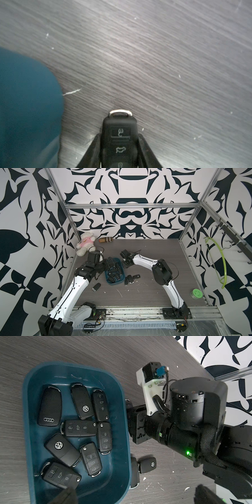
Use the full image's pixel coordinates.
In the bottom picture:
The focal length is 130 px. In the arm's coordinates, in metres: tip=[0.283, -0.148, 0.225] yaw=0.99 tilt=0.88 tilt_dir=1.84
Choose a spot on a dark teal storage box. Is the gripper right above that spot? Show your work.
Dark teal storage box: at (98, 490)
Going straight down, the gripper lands at: (70, 463)
Error right in the picture ≈ 0.060 m
Error up in the picture ≈ -0.059 m
Picture right, in the arm's axes = (cos(yaw), sin(yaw)) = (cos(0.99), sin(0.99)) = (0.549, 0.836)
Picture up, in the arm's axes = (-sin(yaw), cos(yaw)) = (-0.836, 0.549)
Move = error right × picture right + error up × picture up = 0.060 × (0.549, 0.836) + (-0.059) × (-0.836, 0.549) = (0.082, 0.018) m
New position = tip + move = (0.283, -0.148) + (0.082, 0.018) = (0.365, -0.130) m
Distance to move = √(0.082² + 0.018²) = 0.084 m
Lined up (within 0.02 m)? 0.084 ≥ 0.02, so no
